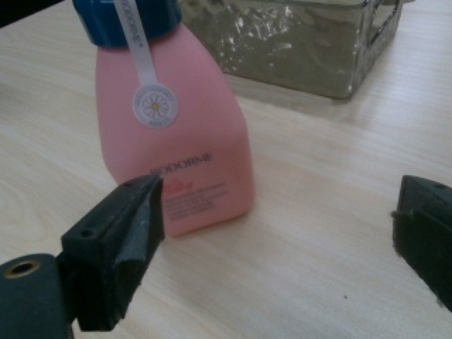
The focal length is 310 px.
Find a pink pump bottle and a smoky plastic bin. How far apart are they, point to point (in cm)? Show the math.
Pink pump bottle: pixel (171, 123), depth ~ 13.0 cm
Smoky plastic bin: pixel (302, 45), depth ~ 23.6 cm
Difference across the image ~ 10.6 cm
Depth difference = 23.6 - 13.0 = 10.6 cm
Straight-line distance = sqrt(difference across the image**2 + depth difference**2) = sqrt(10.6**2 + 10.6**2) = 15.0 cm
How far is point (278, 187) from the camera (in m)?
0.204
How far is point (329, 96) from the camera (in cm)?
26.0
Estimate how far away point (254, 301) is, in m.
0.155
